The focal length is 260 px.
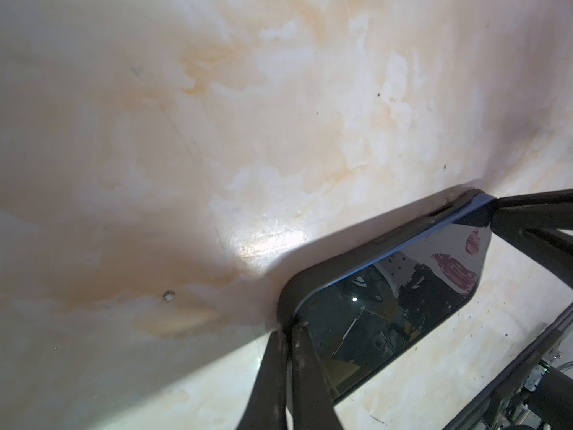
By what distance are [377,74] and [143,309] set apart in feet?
0.356

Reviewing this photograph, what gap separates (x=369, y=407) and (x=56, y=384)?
0.169 m

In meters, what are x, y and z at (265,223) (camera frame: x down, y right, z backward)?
(0.003, -0.007, -0.089)

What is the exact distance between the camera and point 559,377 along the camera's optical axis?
339mm

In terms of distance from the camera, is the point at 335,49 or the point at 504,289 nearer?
the point at 335,49

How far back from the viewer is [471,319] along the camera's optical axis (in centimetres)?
21.8

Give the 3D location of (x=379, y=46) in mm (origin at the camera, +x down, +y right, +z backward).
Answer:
(-57, 33, -90)

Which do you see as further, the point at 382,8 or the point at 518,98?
the point at 518,98

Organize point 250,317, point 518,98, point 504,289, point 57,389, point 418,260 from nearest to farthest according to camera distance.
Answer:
point 57,389 → point 250,317 → point 418,260 → point 518,98 → point 504,289

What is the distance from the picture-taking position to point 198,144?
0.070 meters

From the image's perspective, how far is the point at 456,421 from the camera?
27.9cm

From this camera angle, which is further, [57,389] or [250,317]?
[250,317]

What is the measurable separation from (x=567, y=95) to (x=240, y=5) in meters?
0.254

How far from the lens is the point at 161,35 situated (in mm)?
58

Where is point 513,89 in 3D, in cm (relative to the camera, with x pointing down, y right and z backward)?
(-6.8, 13.2, -14.4)

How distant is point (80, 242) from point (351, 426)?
0.180 meters

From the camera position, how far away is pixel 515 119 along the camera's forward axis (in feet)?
0.509

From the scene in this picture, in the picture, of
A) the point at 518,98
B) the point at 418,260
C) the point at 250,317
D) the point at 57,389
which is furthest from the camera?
the point at 518,98

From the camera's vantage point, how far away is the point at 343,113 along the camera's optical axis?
0.091 metres

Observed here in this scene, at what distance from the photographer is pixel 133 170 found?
6.5 cm

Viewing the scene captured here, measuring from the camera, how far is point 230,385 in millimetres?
105

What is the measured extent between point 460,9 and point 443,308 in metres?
0.147

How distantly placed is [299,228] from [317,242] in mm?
12
